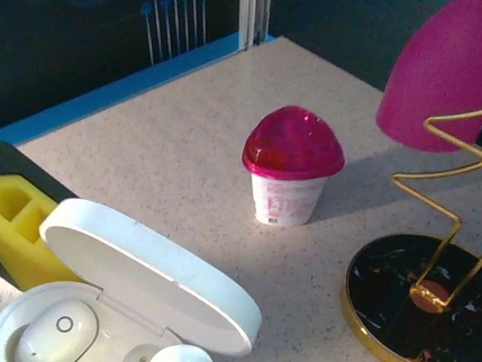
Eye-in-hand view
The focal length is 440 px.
Does a 1.7 inches opening suffice to grasp the pink-lidded cup across its width? Format: JSON
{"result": false}
Camera distance of the pink-lidded cup, in inches? Format: JSON
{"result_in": 17}
